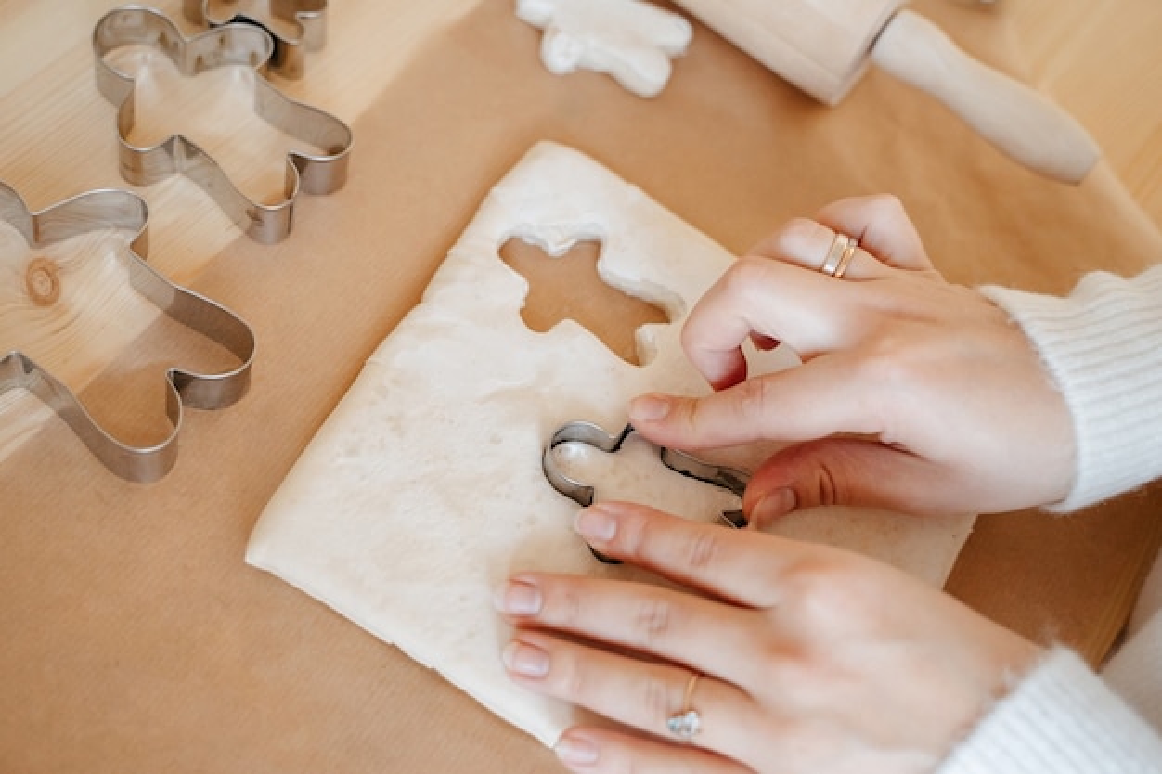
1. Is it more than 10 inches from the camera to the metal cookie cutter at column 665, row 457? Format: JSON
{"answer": true}
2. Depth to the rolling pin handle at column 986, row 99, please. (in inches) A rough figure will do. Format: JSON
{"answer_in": 26}
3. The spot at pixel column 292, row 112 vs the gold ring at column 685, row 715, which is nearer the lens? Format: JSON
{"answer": "gold ring at column 685, row 715"}
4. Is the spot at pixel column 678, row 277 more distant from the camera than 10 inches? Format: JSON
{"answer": true}
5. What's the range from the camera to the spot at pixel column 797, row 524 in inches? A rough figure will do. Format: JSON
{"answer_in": 23}
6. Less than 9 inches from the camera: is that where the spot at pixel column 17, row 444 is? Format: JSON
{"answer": false}
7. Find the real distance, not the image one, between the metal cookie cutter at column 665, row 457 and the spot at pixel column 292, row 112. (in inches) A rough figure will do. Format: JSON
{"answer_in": 7}
